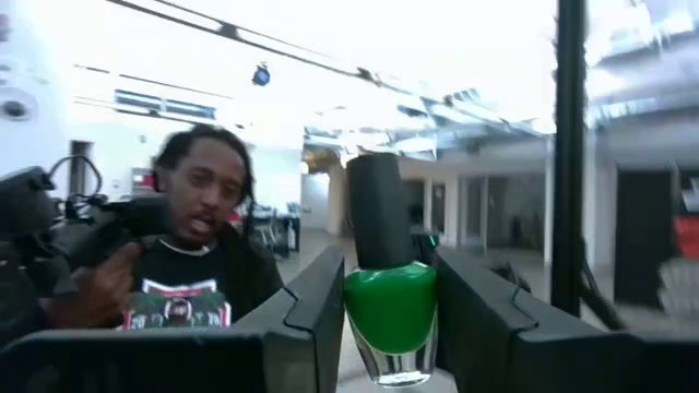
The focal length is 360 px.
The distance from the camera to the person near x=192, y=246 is 0.589 m.
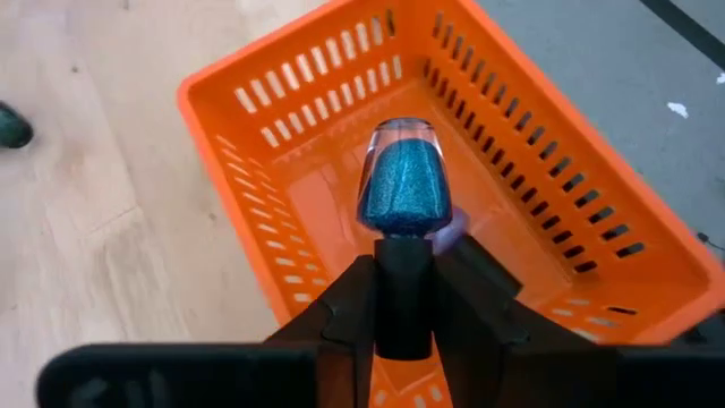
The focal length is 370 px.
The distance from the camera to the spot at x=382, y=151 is 0.101 m.
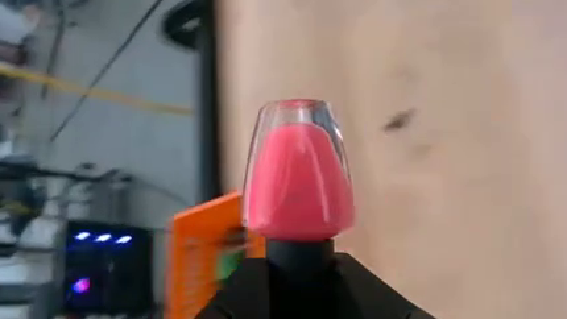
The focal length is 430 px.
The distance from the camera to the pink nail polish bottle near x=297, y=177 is 0.087 m.
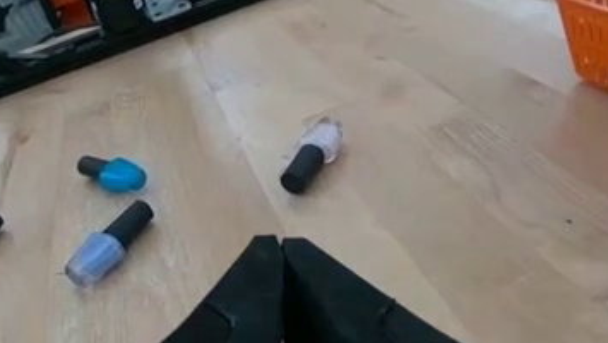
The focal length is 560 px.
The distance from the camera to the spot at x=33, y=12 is 2.296 m.
